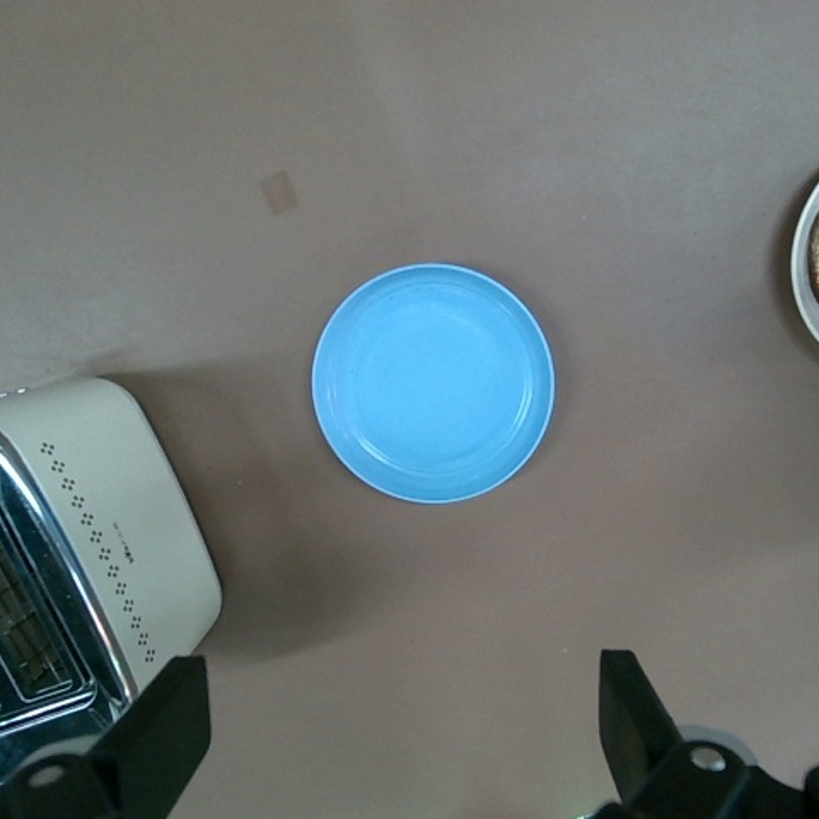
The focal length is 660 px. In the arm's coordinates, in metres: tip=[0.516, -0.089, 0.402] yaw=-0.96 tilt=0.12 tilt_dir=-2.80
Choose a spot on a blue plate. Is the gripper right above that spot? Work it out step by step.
Blue plate: pixel (432, 367)
Going straight down, the gripper lands at: (454, 392)
Gap right in the image ≈ -0.018 m
Gap up in the image ≈ 0.021 m
Image right, in the arm's axes = (cos(yaw), sin(yaw)) = (cos(-0.96), sin(-0.96)) = (0.574, -0.819)
Image up, in the arm's axes = (-sin(yaw), cos(yaw)) = (0.819, 0.574)
Move = gap right × image right + gap up × image up = -0.018 × (0.574, -0.819) + 0.021 × (0.819, 0.574) = (0.007, 0.027) m
New position = tip + move = (0.516, -0.089) + (0.007, 0.027) = (0.523, -0.062) m
Distance to move = √(0.007² + 0.027²) = 0.028 m
Lined up (within 0.02 m)? 0.028 ≥ 0.02, so no
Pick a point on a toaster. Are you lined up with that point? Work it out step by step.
Toaster: pixel (45, 512)
Going straight down, the gripper lands at: (454, 392)
Gap right in the image ≈ -0.250 m
Gap up in the image ≈ -0.043 m
Image right, in the arm's axes = (cos(yaw), sin(yaw)) = (cos(-0.96), sin(-0.96)) = (0.574, -0.819)
Image up, in the arm's axes = (-sin(yaw), cos(yaw)) = (0.819, 0.574)
Move = gap right × image right + gap up × image up = -0.250 × (0.574, -0.819) + (-0.043) × (0.819, 0.574) = (-0.179, 0.180) m
New position = tip + move = (0.516, -0.089) + (-0.179, 0.180) = (0.337, 0.091) m
Distance to move = √((-0.179)² + 0.180²) = 0.254 m
Lined up (within 0.02 m)? 0.254 ≥ 0.02, so no
